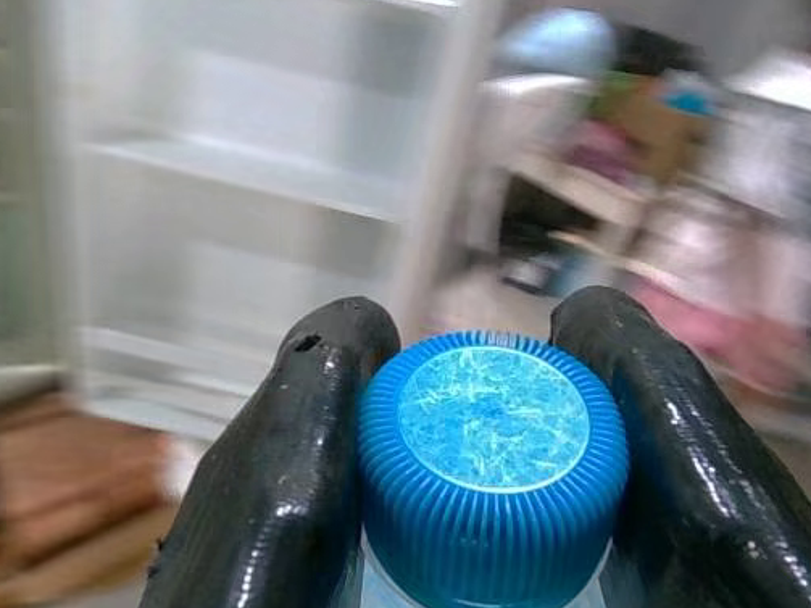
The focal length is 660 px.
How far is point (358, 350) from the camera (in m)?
0.082
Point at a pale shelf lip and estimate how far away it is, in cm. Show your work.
Location: (223, 163)
Endpoints: (127, 140), (398, 203)
Size in pixels = sqrt((398 - 127)**2 + (203 - 140)**2) = 278 px
True size ~ 28.7 cm
Depth = focal length * true size / size in pixels = 660 * 28.7 / 278 = 68.1 cm
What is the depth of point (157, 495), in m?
0.973
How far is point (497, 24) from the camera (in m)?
0.576
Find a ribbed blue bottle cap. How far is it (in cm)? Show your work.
Location: (492, 445)
Endpoints: (363, 478), (624, 478)
Size in pixels = 624 - 363 = 261 px
True size ~ 2.7 cm
Depth = focal length * true size / size in pixels = 660 * 2.7 / 261 = 6.8 cm
